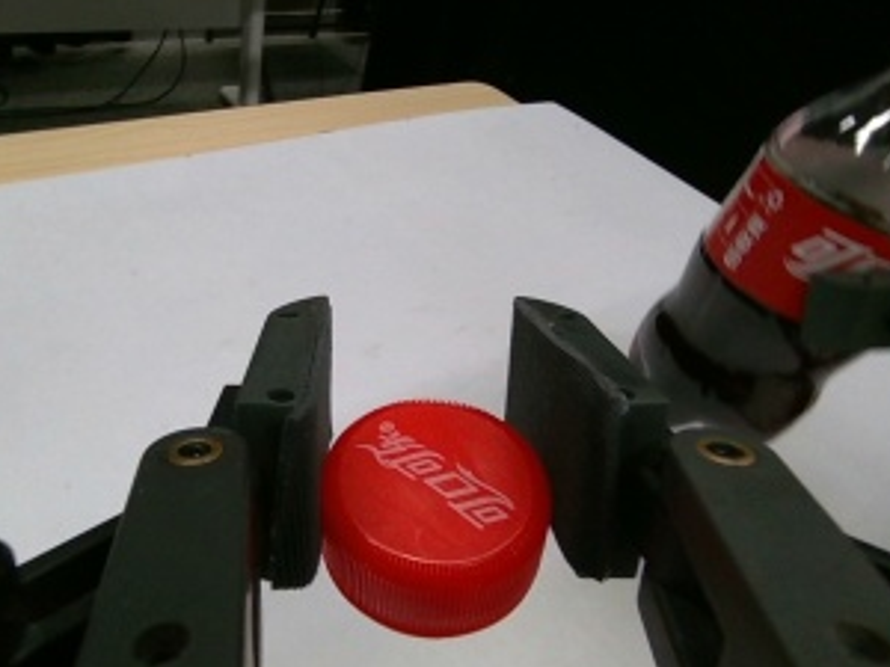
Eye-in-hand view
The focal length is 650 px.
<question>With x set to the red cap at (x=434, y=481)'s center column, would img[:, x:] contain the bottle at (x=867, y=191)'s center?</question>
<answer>yes</answer>
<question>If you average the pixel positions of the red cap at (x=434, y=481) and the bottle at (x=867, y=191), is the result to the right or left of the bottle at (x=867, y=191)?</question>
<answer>left</answer>
